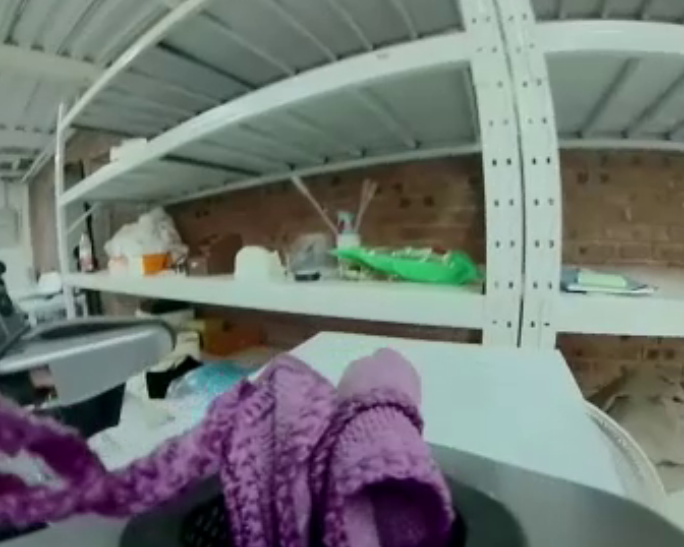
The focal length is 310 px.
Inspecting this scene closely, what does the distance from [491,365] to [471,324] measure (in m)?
0.179

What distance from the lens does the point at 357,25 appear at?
2.933ft

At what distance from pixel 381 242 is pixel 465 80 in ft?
2.402

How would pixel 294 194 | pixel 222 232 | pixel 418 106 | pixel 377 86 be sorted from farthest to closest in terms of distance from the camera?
1. pixel 222 232
2. pixel 294 194
3. pixel 418 106
4. pixel 377 86

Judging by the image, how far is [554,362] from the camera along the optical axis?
0.269 m

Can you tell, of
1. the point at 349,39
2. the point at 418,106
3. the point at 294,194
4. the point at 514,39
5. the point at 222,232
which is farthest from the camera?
the point at 222,232

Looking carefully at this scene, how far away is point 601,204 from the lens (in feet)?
2.788

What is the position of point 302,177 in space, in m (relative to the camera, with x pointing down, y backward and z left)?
(-0.428, -1.328, 0.175)

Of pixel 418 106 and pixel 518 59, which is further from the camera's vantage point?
pixel 418 106

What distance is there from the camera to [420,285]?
0.562 meters

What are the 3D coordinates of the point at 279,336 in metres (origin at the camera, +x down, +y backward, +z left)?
(0.320, -1.510, 0.313)

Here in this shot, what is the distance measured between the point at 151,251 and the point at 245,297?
1033 mm

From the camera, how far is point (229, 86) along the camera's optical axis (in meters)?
1.228

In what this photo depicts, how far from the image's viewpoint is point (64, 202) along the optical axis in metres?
1.209

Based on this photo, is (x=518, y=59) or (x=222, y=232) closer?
(x=518, y=59)

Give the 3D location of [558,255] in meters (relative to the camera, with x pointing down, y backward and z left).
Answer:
(-0.028, -0.394, -0.313)

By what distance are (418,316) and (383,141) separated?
723 mm

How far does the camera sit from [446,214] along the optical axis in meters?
1.089

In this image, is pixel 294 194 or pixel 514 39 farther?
pixel 294 194

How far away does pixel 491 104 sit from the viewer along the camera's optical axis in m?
0.405

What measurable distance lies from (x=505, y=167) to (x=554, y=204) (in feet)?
0.288

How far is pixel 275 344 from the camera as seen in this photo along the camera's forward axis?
1.527 metres

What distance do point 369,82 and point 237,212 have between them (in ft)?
3.891
